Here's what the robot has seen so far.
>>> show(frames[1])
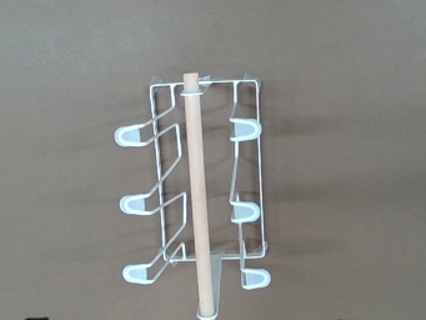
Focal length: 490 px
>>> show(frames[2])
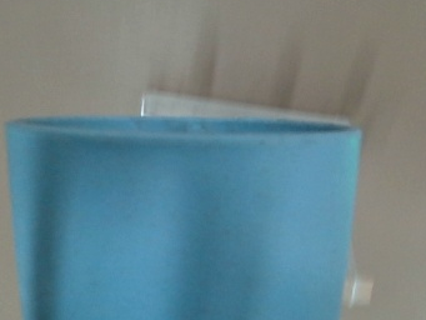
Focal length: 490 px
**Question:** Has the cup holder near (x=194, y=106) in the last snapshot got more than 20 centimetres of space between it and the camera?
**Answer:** yes

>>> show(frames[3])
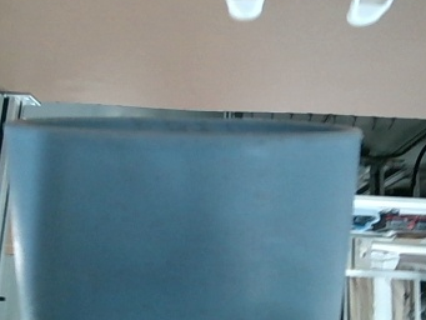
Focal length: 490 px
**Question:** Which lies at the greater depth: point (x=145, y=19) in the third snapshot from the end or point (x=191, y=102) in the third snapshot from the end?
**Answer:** It's point (x=145, y=19) in the third snapshot from the end.

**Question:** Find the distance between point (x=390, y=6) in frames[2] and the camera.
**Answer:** I'd say 45 centimetres.

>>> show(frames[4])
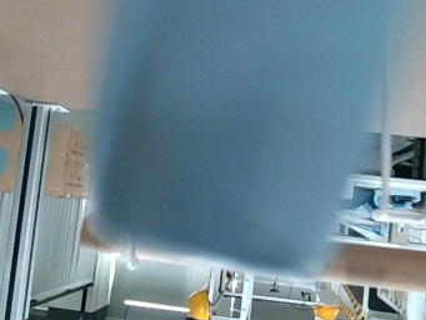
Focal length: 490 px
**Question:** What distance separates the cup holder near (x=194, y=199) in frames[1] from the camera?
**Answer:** I'd estimate 44 centimetres.

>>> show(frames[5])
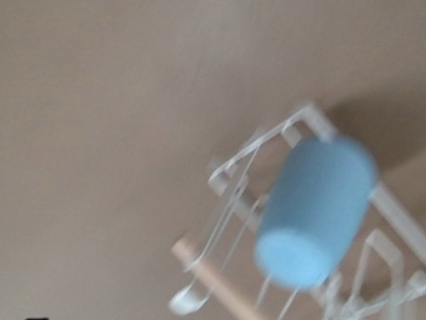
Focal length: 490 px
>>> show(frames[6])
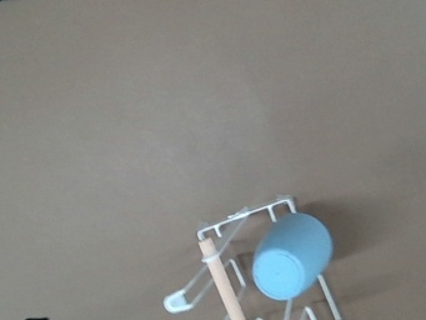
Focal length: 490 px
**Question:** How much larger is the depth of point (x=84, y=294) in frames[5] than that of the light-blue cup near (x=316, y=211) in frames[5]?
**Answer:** 40 centimetres farther.

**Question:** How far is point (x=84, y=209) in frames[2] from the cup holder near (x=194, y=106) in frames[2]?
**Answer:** About 43 centimetres.

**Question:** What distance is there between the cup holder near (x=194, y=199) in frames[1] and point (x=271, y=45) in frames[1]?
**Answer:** ~24 centimetres

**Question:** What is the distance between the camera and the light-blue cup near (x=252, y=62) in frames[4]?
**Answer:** 13 centimetres.

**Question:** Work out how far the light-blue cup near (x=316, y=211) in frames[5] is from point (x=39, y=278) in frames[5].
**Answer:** About 55 centimetres, straight-line.

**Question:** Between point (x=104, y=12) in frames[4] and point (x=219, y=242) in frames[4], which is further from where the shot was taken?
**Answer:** Point (x=104, y=12) in frames[4] is deeper.

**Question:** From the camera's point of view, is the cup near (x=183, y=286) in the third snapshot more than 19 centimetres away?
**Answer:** no

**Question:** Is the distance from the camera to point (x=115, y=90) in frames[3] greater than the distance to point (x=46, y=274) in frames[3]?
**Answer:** yes

